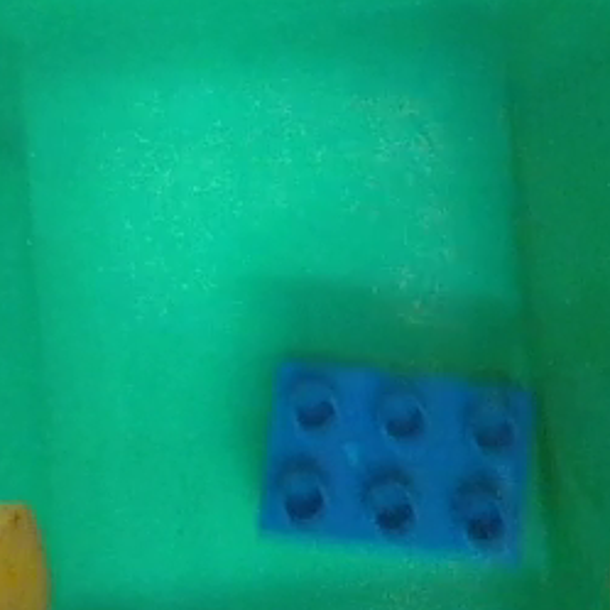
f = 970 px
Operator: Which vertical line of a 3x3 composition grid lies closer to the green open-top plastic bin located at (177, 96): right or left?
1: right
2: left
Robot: 2: left
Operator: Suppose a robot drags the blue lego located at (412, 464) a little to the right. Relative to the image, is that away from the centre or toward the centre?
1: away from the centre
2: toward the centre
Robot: 1: away from the centre
